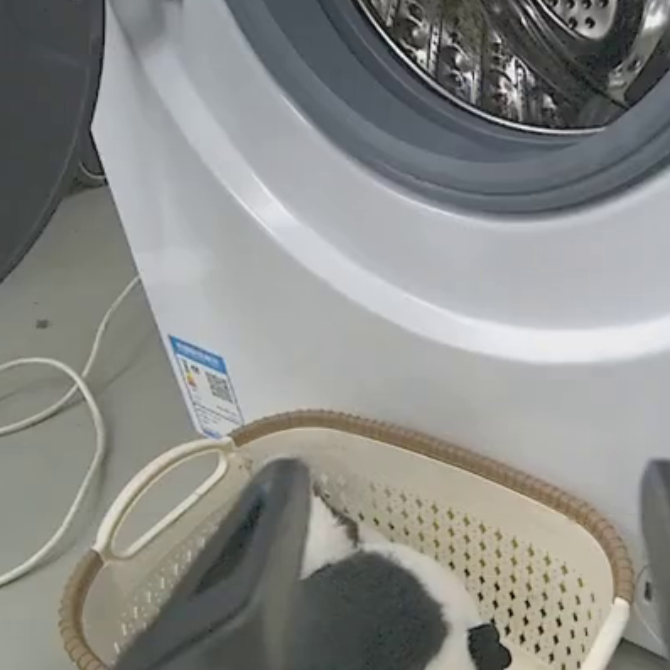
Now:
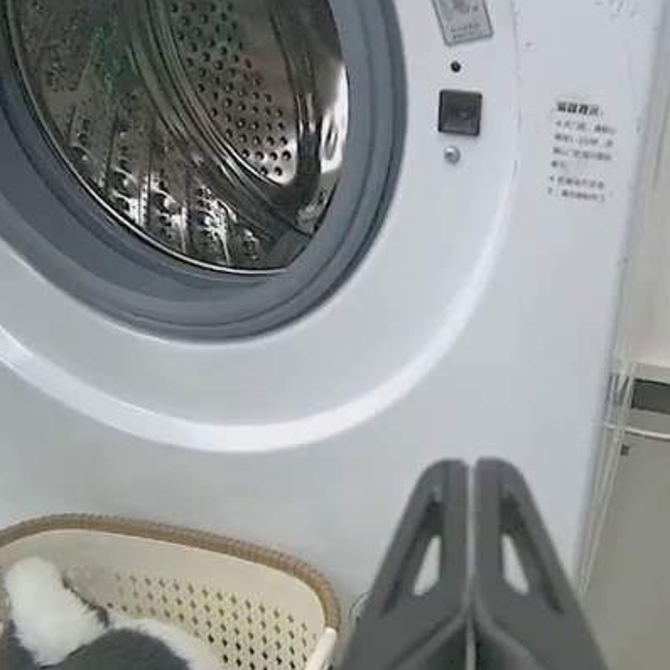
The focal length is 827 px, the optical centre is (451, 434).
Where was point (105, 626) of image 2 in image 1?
[354, 545]
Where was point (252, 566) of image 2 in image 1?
[525, 501]
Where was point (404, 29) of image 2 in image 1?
out of view
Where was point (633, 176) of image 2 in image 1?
out of view
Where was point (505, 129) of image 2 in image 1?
out of view
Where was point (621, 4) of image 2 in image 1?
out of view
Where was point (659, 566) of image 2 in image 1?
out of view
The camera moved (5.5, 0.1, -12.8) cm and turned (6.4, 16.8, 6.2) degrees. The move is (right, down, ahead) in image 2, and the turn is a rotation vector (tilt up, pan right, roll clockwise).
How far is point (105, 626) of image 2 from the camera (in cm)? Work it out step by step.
In image 1: (354, 545)
Lens distortion: small
Without the rotation = (354, 545) rotated by (-6.4, -16.8, -6.2) degrees = (106, 680)
Disparity in y = 680 − 626 = 54 px
Pixels from centre = 680 − 434 = 246 px
Depth = (focal length × move down − pixels from centre × move ahead) ÷ disparity = (827 × 0.1 − 246 × (-12.8)) ÷ 54 = (82.7 − (-3148.8)) ÷ 54 = 3231.5 ÷ 54 = 59.8 cm
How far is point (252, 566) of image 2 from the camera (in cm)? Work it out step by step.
In image 1: (525, 501)
Lens distortion: small
Without the rotation = (525, 501) rotated by (-6.4, -16.8, -6.2) degrees = (292, 602)
Disparity in x = 292 − 252 = 40 px
Pixels from centre = 292 − 451 = -159 px
Depth = (focal length × move right − pixels from centre × move ahead) ÷ disparity = (827 × 5.5 − (-159) × (-12.8)) ÷ 40 = (4548.5 − 2035.2) ÷ 40 = 2513.3 ÷ 40 = 62.8 cm
